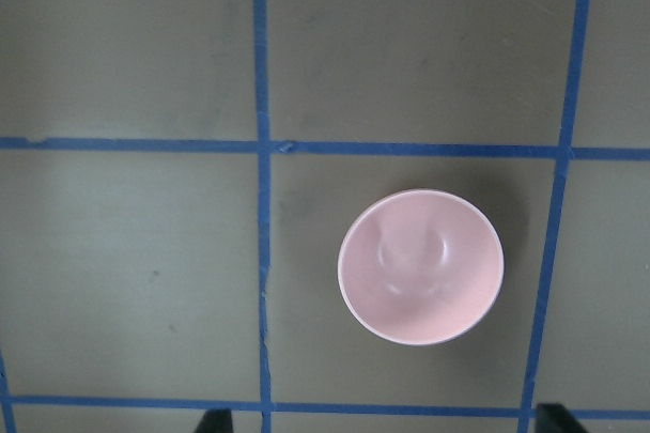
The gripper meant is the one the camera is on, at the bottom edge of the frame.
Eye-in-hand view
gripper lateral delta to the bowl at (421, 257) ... 5.0 centimeters right
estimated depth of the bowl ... 41.0 centimeters
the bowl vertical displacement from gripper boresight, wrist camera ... 1.7 centimeters up
